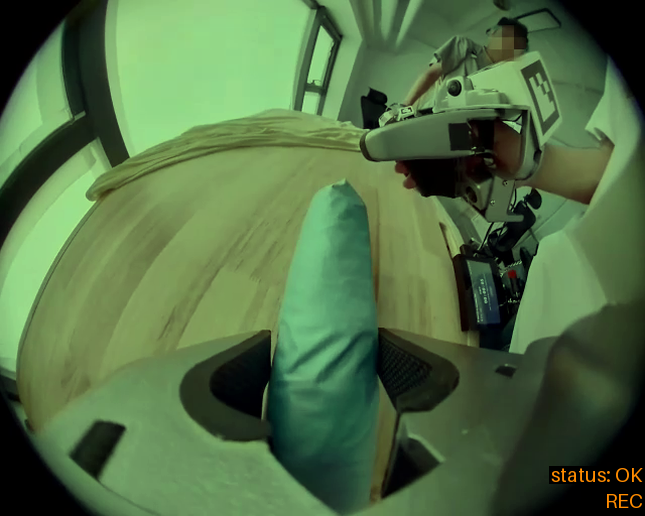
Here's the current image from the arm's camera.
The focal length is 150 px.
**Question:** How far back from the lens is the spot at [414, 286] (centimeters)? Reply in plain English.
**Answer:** Relative to the camera, the spot at [414, 286] sits at a depth of 17.2 cm.

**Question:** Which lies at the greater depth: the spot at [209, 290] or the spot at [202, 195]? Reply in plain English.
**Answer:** Out of the spot at [209, 290] and the spot at [202, 195], the one further from the camera is the spot at [202, 195].

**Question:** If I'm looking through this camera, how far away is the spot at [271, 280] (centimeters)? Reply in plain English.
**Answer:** From the viewpoint of this photo, the spot at [271, 280] is 13.7 cm away.

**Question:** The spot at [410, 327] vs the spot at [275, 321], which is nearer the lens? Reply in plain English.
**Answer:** When the spot at [410, 327] and the spot at [275, 321] are compared by distance to the camera, the closer is the spot at [275, 321].

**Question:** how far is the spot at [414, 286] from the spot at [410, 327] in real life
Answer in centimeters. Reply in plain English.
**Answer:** The Euclidean distance from the spot at [410, 327] to the spot at [414, 286] measures 5.3 cm.

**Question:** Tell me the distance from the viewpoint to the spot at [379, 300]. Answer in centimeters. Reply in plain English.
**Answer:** From where the picture was taken, the spot at [379, 300] is about 15.2 cm away.

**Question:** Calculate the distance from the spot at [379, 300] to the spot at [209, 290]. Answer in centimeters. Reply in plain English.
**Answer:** A straight line from the spot at [379, 300] to the spot at [209, 290] would be 16.6 cm long.

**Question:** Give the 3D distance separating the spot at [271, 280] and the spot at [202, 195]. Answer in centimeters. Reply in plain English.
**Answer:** The vector from the spot at [271, 280] to the spot at [202, 195] has a length of 16.9 cm.

